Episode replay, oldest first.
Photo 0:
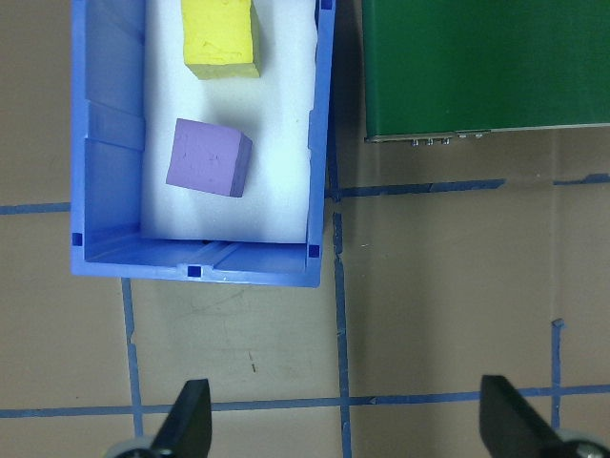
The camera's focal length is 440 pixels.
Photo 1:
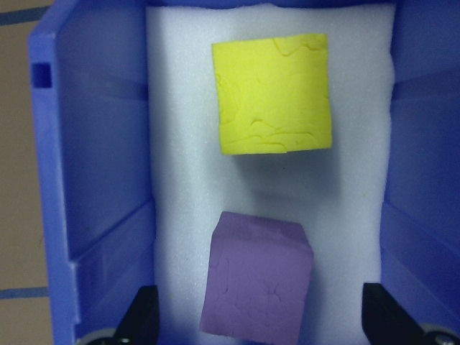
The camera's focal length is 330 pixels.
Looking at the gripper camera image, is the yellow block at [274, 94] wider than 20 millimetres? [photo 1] yes
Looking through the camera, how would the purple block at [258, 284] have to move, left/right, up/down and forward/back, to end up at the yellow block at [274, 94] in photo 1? 8 millimetres right; 105 millimetres up; 15 millimetres back
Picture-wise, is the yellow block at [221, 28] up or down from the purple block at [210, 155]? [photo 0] up
